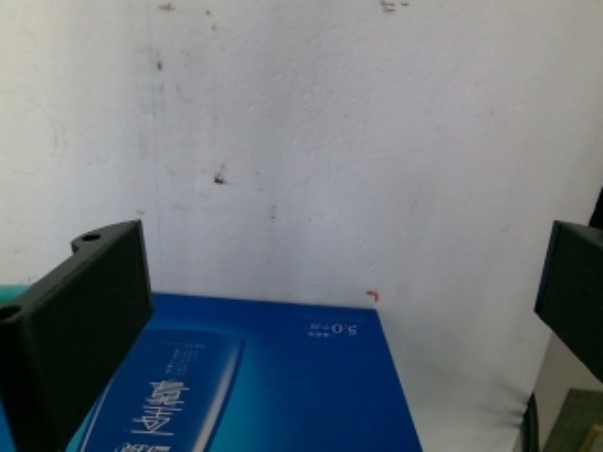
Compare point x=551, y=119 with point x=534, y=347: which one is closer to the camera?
Point x=551, y=119 is the nearer one.

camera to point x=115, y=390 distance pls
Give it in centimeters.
It's roughly 20.4 cm from the lens.

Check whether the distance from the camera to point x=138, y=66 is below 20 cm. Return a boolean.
False

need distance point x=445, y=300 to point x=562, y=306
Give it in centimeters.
Best guess: 21.9 cm.

